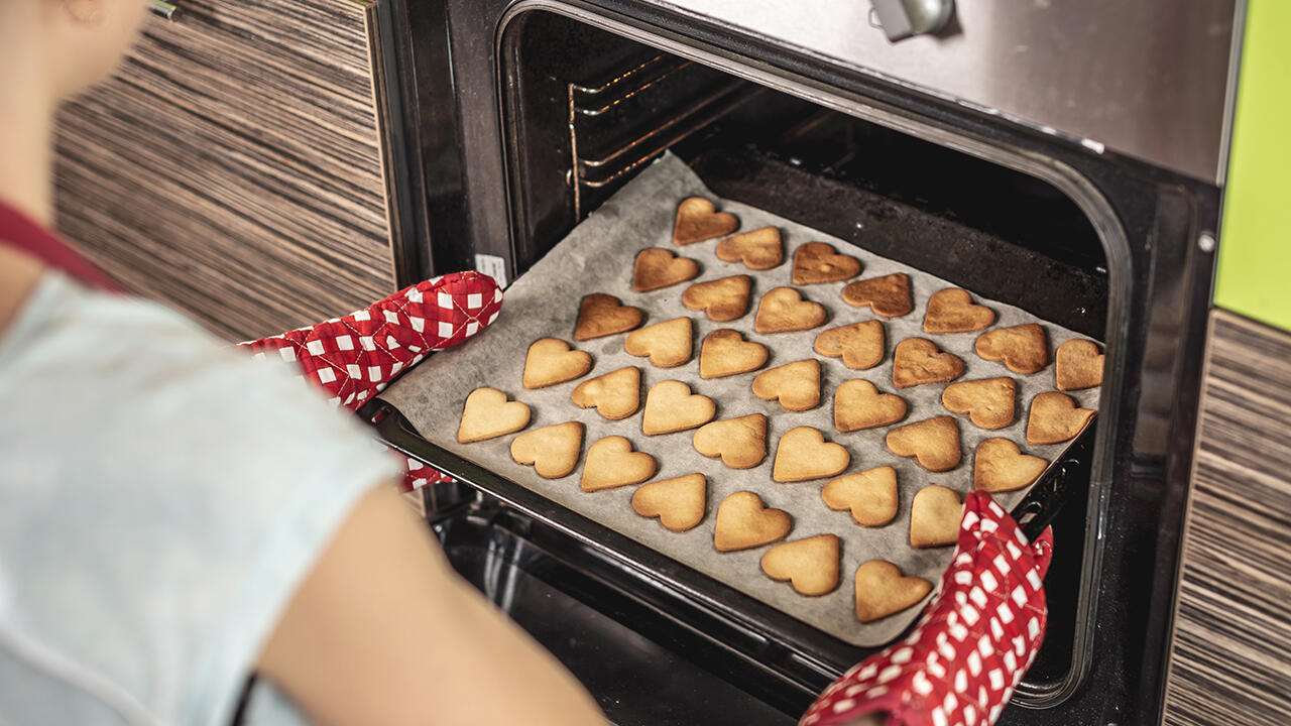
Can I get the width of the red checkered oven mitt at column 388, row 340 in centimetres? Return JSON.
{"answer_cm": 14.0}
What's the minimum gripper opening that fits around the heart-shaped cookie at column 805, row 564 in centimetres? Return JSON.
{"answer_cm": 4.6}
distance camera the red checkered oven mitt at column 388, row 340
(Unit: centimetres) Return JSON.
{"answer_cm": 112.7}
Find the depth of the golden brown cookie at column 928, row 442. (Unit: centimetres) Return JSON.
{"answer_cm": 112.2}
